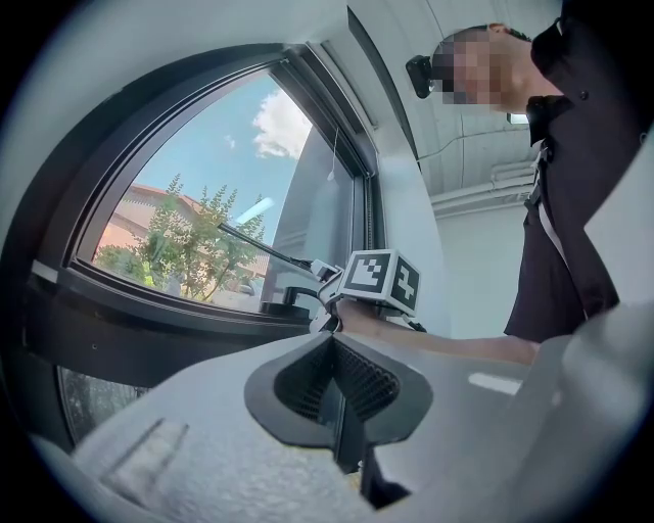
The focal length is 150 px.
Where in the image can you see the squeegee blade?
(253,242)

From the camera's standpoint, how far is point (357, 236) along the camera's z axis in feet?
2.145

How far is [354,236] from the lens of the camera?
2.171ft

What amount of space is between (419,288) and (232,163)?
0.441 metres

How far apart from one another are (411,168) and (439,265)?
21.91 inches

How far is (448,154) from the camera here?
1.360 metres

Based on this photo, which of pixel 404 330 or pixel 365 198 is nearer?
pixel 404 330

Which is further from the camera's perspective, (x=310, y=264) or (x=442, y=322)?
(x=442, y=322)

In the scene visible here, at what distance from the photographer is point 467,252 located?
5.332 ft

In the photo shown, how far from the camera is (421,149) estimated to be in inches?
48.67

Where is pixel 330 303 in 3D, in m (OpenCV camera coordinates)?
(0.002, 0.061, 0.201)

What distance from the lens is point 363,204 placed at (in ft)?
2.290

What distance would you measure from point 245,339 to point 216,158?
14.21 inches

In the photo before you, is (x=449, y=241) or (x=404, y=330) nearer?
(x=404, y=330)

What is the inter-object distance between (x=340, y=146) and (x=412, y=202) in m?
0.418

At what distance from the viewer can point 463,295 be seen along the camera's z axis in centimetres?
151.6

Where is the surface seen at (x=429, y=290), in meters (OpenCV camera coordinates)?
(0.355, 0.115, 0.485)

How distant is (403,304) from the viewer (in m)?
0.162
